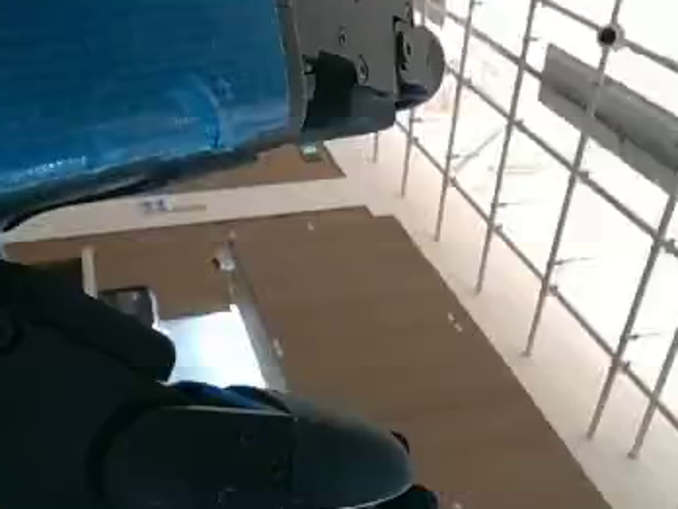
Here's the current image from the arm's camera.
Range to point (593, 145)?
3476 mm

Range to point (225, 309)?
3685 mm

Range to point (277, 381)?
3088 mm

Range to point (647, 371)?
3276 mm

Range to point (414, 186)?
4760 mm

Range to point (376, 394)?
3070 mm

